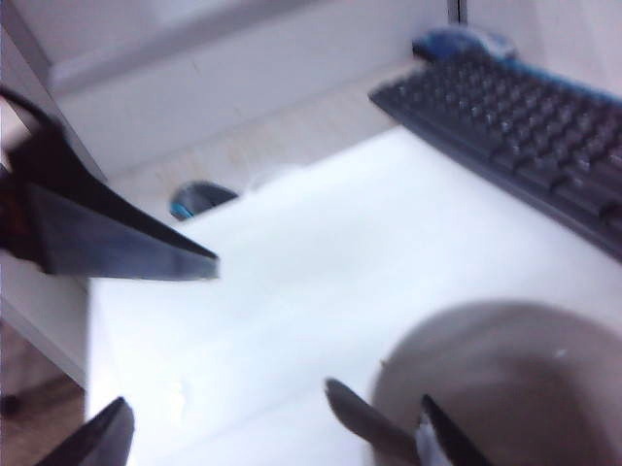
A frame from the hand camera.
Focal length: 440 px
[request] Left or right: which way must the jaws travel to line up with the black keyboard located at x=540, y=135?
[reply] right
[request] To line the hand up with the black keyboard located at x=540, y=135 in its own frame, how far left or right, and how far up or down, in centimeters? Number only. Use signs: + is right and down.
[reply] [18.8, 4.2]
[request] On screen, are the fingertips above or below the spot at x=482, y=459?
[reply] above
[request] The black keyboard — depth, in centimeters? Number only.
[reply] 36.6
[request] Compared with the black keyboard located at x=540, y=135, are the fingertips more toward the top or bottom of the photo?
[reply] bottom
